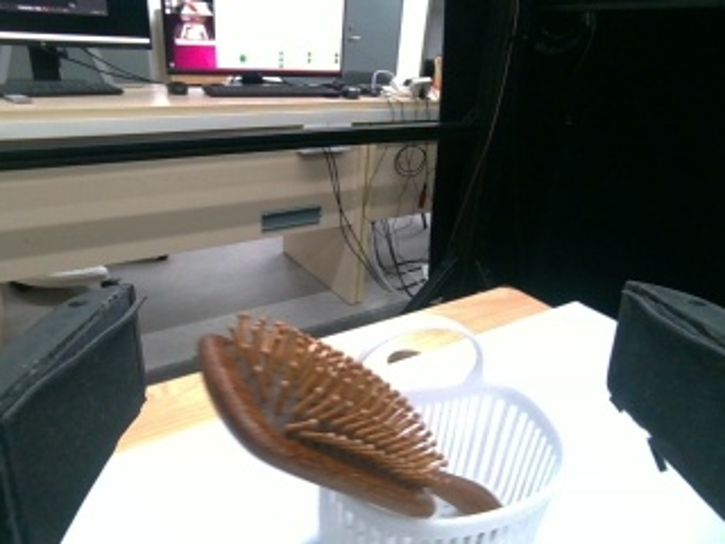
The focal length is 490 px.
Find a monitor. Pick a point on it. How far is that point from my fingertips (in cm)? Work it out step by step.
Where the fingertips would meet: pixel (364, 304), depth ≈ 11.4 cm
Monitor: pixel (245, 39), depth ≈ 159.5 cm
Ahead = object depth - fingertip depth = 159.5 - 11.4 = 148.1 cm
Right of the fingertips ≈ -26.0 cm
Down from the fingertips ≈ -76.5 cm
Distance = √(ahead² + right² + down²) = √(148.1² + (-26.0)² + (-76.5)²) = 168.7 cm
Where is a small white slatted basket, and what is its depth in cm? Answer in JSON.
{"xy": [497, 436], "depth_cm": 31.4}
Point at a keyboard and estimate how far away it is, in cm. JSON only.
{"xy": [66, 87], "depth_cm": 139.2}
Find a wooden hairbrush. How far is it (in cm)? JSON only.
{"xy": [320, 418], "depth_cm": 18.4}
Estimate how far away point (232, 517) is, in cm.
32.1
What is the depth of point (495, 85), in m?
1.325
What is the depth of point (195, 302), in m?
1.806
